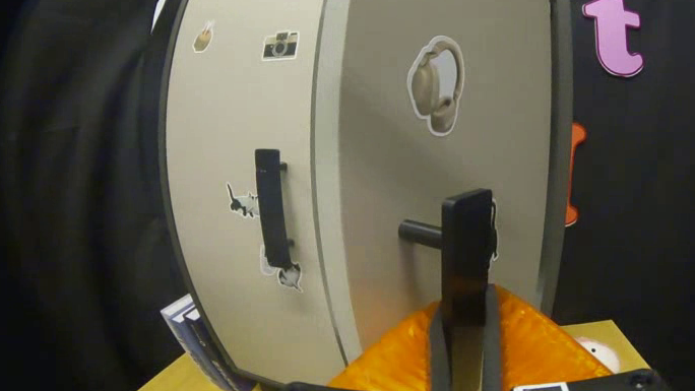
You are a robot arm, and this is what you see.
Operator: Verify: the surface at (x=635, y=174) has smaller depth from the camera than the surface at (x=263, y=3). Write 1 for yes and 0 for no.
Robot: 0
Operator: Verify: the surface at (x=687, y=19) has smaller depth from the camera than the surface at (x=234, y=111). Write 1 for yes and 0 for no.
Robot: 0
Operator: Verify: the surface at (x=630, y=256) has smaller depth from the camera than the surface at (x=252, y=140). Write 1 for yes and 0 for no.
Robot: 0
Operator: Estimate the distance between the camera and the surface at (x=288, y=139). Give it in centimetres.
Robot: 17.8
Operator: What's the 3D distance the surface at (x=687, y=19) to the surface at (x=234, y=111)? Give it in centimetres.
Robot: 83.8
